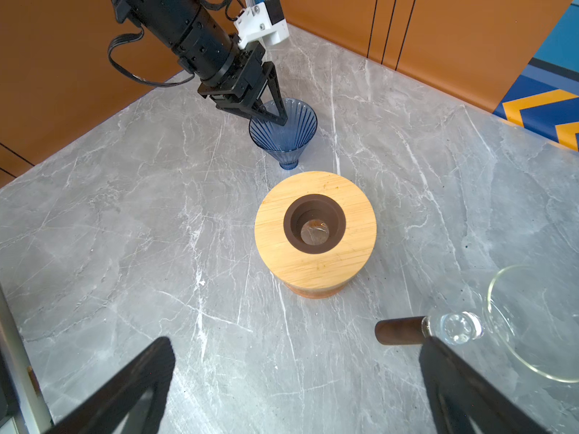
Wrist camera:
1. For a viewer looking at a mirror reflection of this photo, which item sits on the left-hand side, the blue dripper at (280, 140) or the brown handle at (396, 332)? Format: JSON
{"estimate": "the brown handle"}
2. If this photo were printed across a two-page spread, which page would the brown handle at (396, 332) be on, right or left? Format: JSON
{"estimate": "right"}
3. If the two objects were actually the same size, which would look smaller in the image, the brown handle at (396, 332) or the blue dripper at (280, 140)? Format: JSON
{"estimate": "the blue dripper"}
